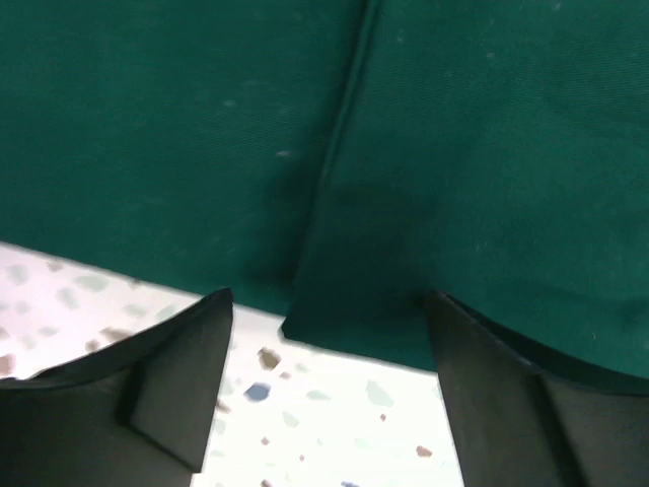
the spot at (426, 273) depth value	0.152 m
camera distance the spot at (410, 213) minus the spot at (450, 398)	0.022 m
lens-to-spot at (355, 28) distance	0.120 m
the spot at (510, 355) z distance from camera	0.085 m
